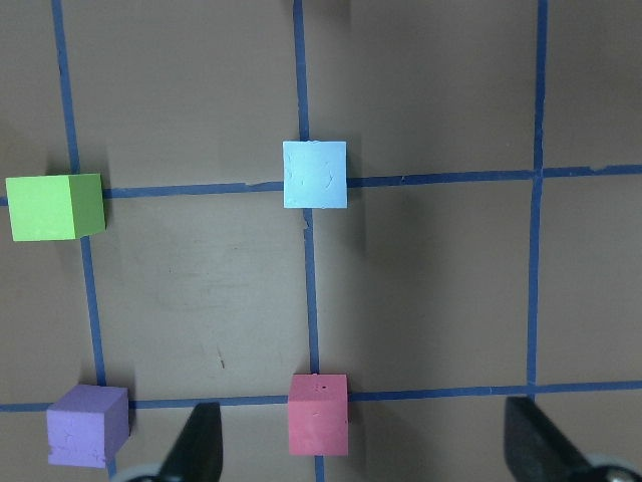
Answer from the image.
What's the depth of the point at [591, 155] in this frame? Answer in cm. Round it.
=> 48 centimetres
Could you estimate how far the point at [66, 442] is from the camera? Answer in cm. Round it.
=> 48 centimetres
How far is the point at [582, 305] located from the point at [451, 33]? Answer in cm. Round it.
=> 32 centimetres
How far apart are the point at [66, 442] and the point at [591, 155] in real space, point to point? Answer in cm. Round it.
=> 62 centimetres
